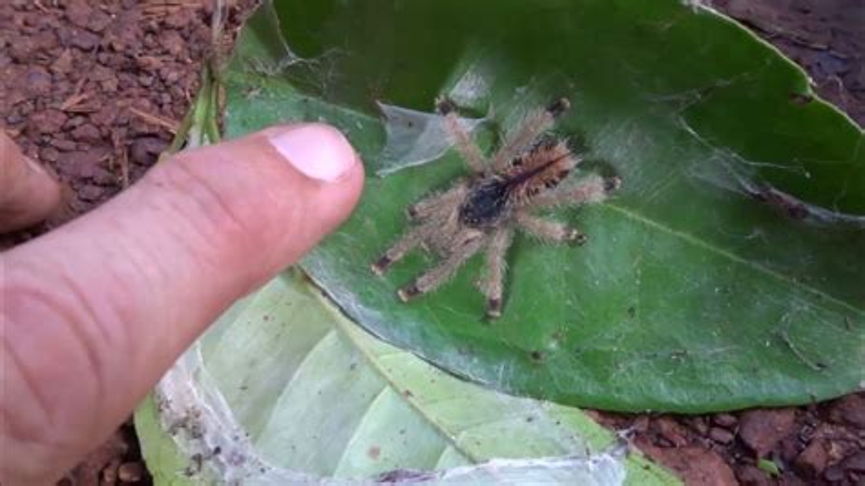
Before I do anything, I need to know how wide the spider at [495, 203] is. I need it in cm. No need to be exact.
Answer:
3cm
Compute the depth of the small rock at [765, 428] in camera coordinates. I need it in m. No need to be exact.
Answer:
0.29m
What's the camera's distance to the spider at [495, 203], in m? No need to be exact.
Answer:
0.31m
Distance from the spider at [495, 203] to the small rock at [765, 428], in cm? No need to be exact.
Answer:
6cm
